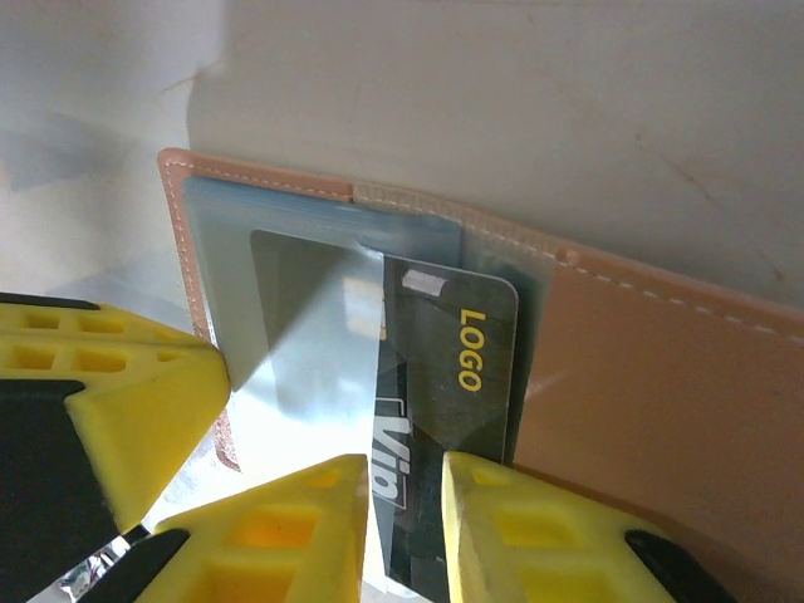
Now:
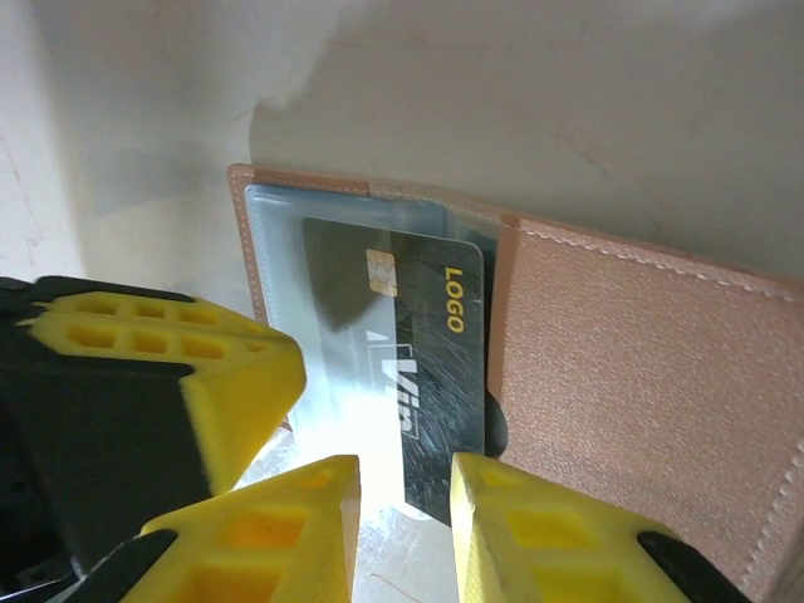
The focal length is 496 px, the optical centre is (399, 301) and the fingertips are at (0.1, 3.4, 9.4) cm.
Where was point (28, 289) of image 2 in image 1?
out of view
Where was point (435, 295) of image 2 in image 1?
[442, 343]
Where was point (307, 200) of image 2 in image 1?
[265, 205]
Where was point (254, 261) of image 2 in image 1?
[194, 274]
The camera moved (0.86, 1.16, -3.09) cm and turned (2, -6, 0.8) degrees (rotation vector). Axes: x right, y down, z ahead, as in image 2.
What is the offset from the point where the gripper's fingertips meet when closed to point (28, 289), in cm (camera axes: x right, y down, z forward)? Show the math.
Match in image 1: out of view, so can't triangulate
Depth ≈ 12.4 cm
Right of the camera = (x - centre x) * depth / focal length = (28 - 399) * 12.4 / 496 = -9.3 cm
Down from the camera = (y - centre y) * depth / focal length = (289 - 301) * 12.4 / 496 = -0.3 cm
Offset = (right, down, depth) - fingertips = (-9.3, -0.3, 12.4) - (0.1, 3.4, 9.4) = (-9.4, -3.7, 3.0) cm
Is that point where the fingertips would close? no
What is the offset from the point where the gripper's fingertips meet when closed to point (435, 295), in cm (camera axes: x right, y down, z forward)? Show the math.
Match in image 1: (442, 343)
Lens distortion: small
Without the rotation = (442, 343) rotated by (-2, 6, -0.8) degrees = (496, 360)
Shift in y = 360 - 295 = 65 px
Pixels from centre = 360 - 301 = 59 px
Depth = (focal length * move down - pixels from centre * move ahead) / shift = (496 * 1.16 - 59 * (-3.09)) / 65 = (575.36 - (-182.31)) / 65 = 757.67 / 65 = 11.7 cm
Right of the camera = (x - centre x) * depth / focal length = (435 - 399) * 11.7 / 496 = 0.8 cm
Down from the camera = (y - centre y) * depth / focal length = (295 - 301) * 11.7 / 496 = -0.1 cm
Offset = (right, down, depth) - fingertips = (0.8, -0.1, 11.7) - (0.1, 3.4, 9.4) = (0.7, -3.5, 2.3) cm
Is that point where the fingertips would close? no
